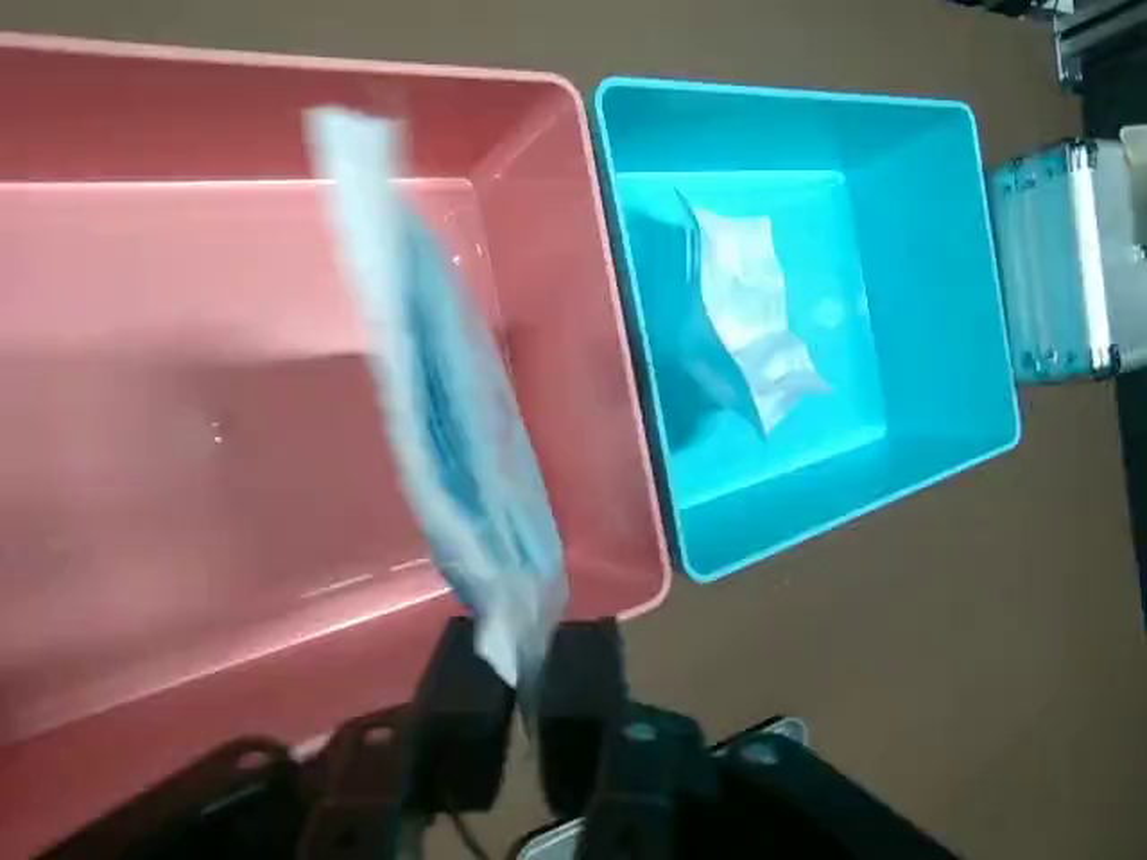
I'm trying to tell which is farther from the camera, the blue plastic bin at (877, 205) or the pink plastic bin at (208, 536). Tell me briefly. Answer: The blue plastic bin is more distant.
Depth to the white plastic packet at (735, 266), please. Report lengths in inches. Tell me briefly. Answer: Roughly 17.7 in.
